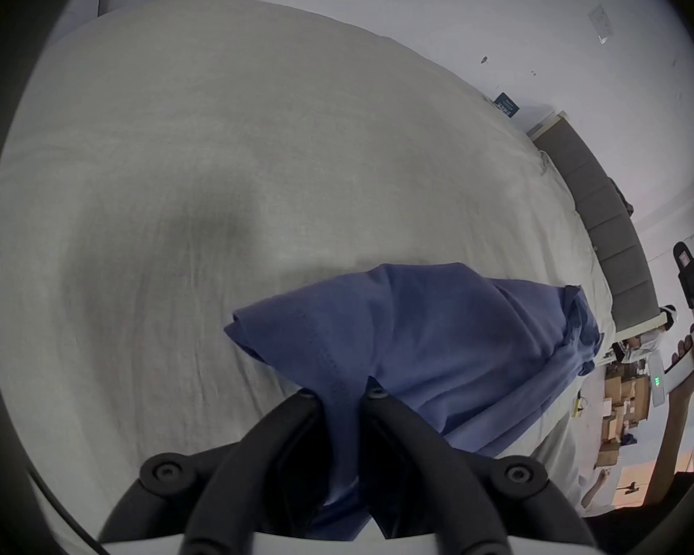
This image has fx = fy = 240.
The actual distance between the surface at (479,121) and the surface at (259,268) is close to 25.3 inches.
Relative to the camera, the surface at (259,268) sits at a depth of 4.6 inches.
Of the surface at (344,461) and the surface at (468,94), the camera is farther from the surface at (468,94).
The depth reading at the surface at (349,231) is 5.9 inches.
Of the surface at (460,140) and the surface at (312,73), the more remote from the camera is the surface at (460,140).
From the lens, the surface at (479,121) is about 17.9 inches away.
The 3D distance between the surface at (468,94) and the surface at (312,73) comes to 28.9 inches.
